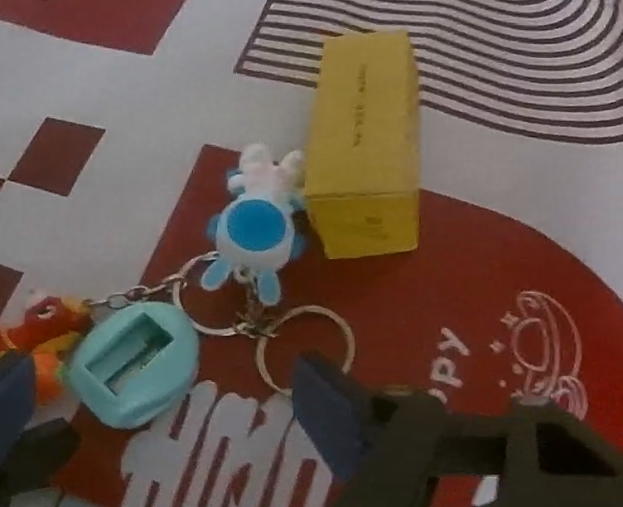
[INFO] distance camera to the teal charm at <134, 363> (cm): 16.8
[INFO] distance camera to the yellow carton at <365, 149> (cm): 18.3
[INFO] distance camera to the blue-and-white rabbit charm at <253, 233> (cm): 18.7
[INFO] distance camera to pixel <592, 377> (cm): 18.8
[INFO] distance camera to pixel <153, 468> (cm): 16.7
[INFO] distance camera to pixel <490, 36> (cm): 25.5
